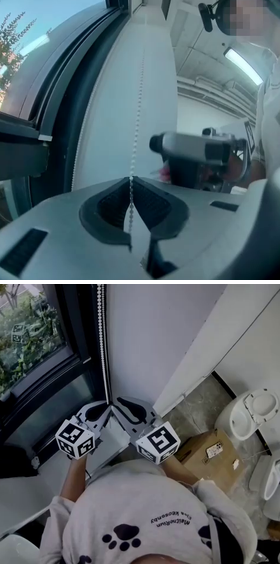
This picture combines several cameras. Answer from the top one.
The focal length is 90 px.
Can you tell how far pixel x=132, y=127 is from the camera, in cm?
About 19.5 centimeters.
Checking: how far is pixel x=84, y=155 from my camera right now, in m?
About 0.180 meters.
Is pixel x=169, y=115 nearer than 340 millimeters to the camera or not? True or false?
True.
